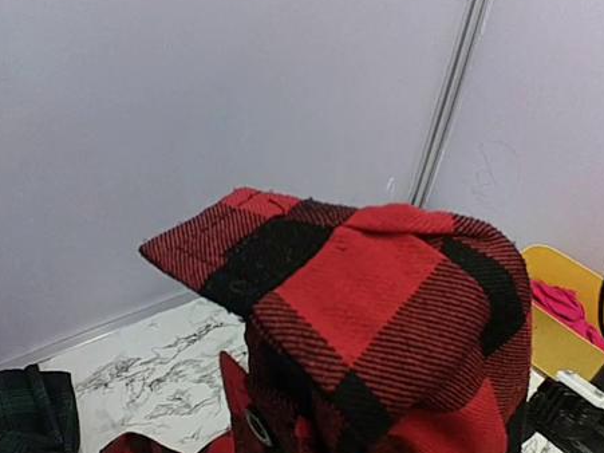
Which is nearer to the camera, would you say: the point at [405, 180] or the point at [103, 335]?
the point at [103, 335]
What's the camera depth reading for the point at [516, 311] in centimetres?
~7.6 cm
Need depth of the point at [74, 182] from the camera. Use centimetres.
~51.0 cm
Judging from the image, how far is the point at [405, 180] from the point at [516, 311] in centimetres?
~94.4 cm
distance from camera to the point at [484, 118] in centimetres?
~87.3 cm
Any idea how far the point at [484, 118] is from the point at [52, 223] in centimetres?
~81.1 cm
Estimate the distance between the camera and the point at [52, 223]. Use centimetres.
~51.6 cm
